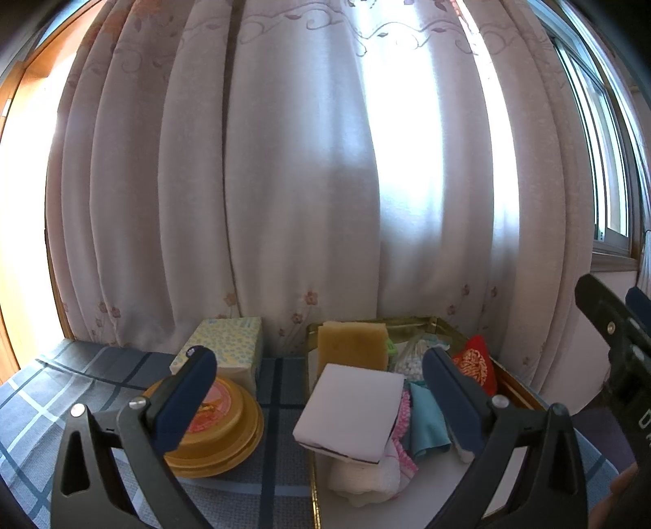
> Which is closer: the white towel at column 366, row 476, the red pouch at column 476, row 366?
The white towel
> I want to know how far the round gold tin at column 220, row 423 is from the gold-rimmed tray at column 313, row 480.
0.079 metres
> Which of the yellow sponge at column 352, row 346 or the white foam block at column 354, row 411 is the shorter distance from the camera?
The white foam block
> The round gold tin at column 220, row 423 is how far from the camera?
0.149 metres
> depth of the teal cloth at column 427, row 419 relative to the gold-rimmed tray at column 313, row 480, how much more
0.042 metres
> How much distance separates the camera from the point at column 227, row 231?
0.305 metres
